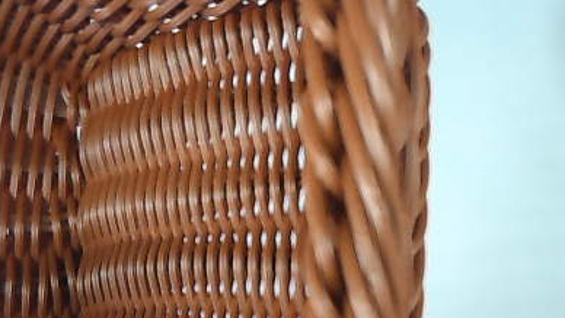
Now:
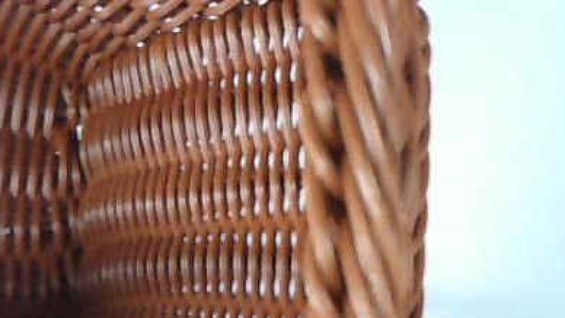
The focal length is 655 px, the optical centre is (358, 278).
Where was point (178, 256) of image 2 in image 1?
moved
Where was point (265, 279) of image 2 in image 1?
moved
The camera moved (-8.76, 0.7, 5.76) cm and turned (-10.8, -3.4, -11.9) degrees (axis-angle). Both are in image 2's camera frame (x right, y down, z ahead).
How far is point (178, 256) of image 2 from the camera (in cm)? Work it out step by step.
Match in image 1: it moved, so can't triangulate
Depth ≈ 20.9 cm
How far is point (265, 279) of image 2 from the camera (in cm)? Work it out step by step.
Match in image 1: it moved, so can't triangulate
Depth ≈ 18.7 cm
